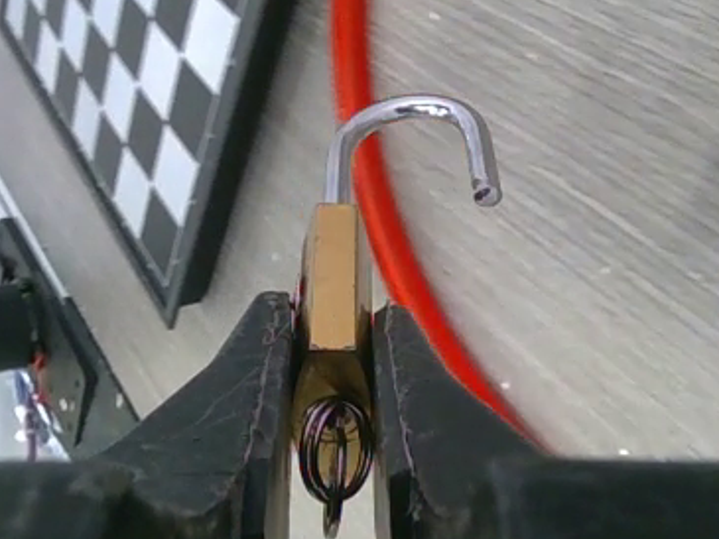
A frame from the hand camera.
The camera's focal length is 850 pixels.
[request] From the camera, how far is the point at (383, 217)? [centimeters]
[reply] 30.1 cm
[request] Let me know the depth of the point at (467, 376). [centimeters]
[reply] 28.0 cm
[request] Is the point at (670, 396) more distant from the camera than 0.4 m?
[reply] No
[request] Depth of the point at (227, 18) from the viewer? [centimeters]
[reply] 34.2 cm
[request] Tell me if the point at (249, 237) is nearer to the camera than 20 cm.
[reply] No
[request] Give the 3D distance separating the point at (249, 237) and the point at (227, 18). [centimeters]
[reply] 9.9 cm
